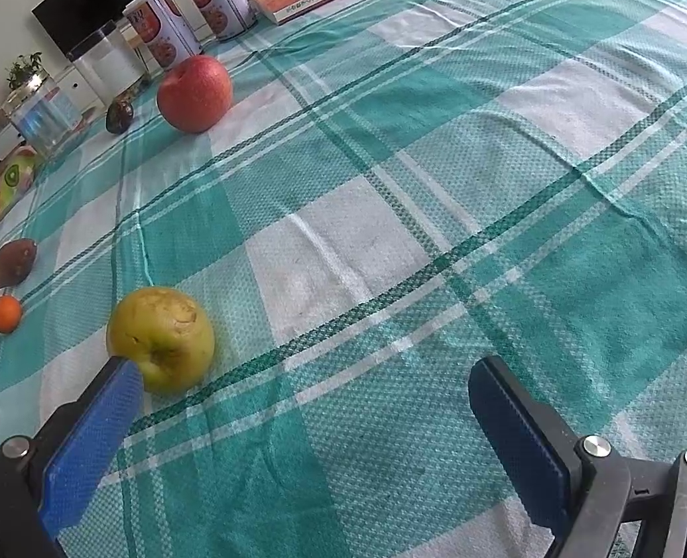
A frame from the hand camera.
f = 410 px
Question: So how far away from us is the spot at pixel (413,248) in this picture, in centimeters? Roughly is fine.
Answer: 18 centimeters.

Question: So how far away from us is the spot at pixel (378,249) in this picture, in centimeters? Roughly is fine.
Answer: 19 centimeters.

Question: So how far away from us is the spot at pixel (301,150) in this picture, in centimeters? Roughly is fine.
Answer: 25 centimeters.

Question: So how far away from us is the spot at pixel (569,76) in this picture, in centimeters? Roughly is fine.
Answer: 21 centimeters.

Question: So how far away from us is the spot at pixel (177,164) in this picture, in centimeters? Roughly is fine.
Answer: 30 centimeters.

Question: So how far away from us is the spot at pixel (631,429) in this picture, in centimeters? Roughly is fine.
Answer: 11 centimeters.

